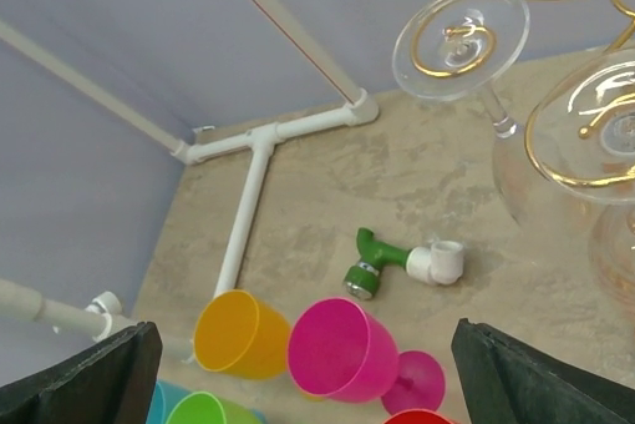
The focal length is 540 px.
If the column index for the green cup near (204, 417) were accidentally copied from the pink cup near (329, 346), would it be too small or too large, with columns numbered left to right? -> too large
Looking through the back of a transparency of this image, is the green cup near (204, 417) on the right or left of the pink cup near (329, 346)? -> right
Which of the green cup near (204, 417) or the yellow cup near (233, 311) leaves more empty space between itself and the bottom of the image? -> the yellow cup
